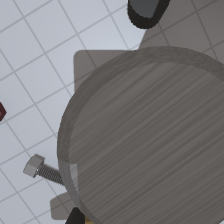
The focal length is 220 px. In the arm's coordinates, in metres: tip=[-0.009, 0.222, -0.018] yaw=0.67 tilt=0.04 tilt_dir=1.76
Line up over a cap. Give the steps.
Cap: pixel (148, 2)
Going straight down, the gripper lands at: (127, 184)
Offset right in the picture ~ 0.012 m
Offset up in the picture ~ 0.140 m
Picture right, in the arm's axes = (cos(yaw), sin(yaw)) = (cos(0.67), sin(0.67)) = (0.784, 0.621)
Picture up, in the arm's axes = (-sin(yaw), cos(yaw)) = (-0.621, 0.784)
Move = offset right * picture right + offset up * picture up = 0.012 * (0.784, 0.621) + 0.140 * (-0.621, 0.784) = (-0.078, 0.117) m
New position = tip + move = (-0.009, 0.222) + (-0.078, 0.117) = (-0.087, 0.339) m
Distance to move = sqrt((-0.078)**2 + 0.117**2) = 0.141 m
Lined up before the move (within 0.02 m)? 0.141 >= 0.02, so no
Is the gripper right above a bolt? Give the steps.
Bolt: pixel (41, 170)
Going straight down, the gripper lands at: (127, 184)
Offset right in the picture ~ -0.073 m
Offset up in the picture ~ 0.019 m
Picture right, in the arm's axes = (cos(yaw), sin(yaw)) = (cos(0.67), sin(0.67)) = (0.784, 0.621)
Picture up, in the arm's axes = (-sin(yaw), cos(yaw)) = (-0.621, 0.784)
Move = offset right * picture right + offset up * picture up = -0.073 * (0.784, 0.621) + 0.019 * (-0.621, 0.784) = (-0.069, -0.030) m
New position = tip + move = (-0.009, 0.222) + (-0.069, -0.030) = (-0.078, 0.192) m
Distance to move = sqrt((-0.069)**2 + (-0.030)**2) = 0.075 m
Lined up (within 0.02 m)? 0.075 >= 0.02, so no
